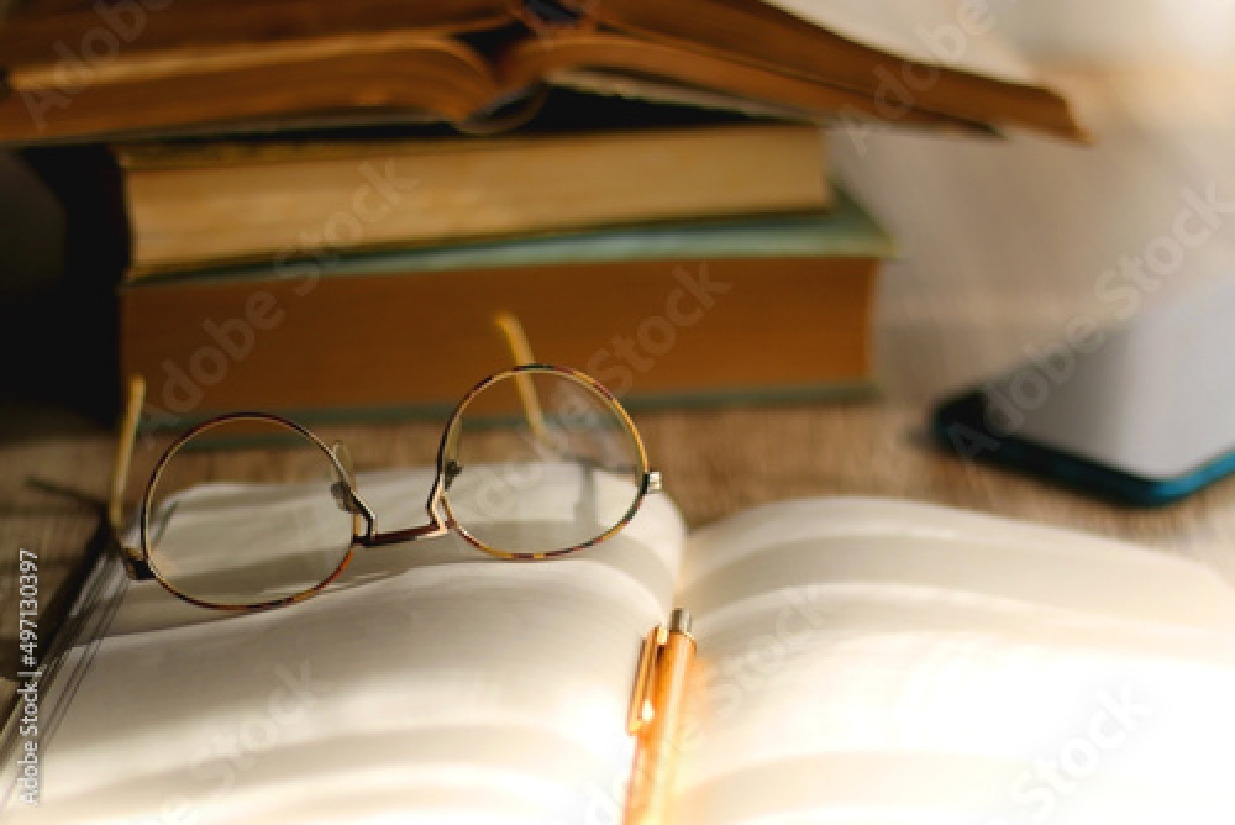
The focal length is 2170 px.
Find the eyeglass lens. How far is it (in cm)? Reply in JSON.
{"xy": [248, 517], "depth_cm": 55.7}
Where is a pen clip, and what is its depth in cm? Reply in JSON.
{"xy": [645, 680], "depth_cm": 48.4}
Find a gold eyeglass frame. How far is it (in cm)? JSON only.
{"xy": [351, 492], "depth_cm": 53.7}
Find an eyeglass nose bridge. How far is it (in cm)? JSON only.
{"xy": [401, 534], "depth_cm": 53.4}
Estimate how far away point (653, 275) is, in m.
0.651
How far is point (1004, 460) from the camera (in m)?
0.631
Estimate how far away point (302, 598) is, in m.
0.515
